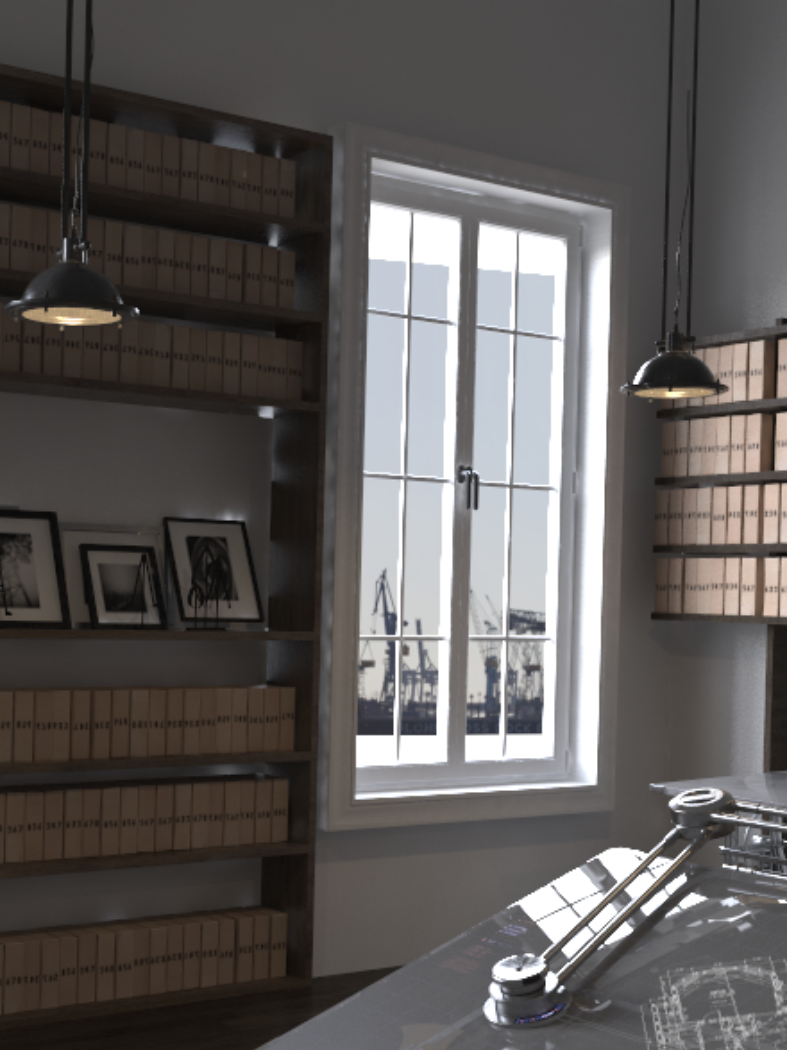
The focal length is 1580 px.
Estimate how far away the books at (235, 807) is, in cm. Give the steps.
Edge pixels: (233, 778), (231, 846)
True size ≈ 23.9 cm
Apparent size = √((233 - 231)² + (846 - 778)²) = 68 px
Distance = focal length · true size / apparent size = 1580 · 23.9 / 68 = 555.3 cm
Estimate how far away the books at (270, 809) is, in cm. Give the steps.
Edge pixels: (269, 777), (267, 843)
True size ≈ 23.7 cm
Apparent size = √((269 - 267)² + (843 - 777)²) = 66 px
Distance = focal length · true size / apparent size = 1580 · 23.7 / 66 = 567.4 cm
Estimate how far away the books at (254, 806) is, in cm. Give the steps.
Edge pixels: (261, 776), (260, 843)
True size ≈ 23.9 cm
Apparent size = √((261 - 260)² + (843 - 776)²) = 67 px
Distance = focal length · true size / apparent size = 1580 · 23.9 / 67 = 563.6 cm
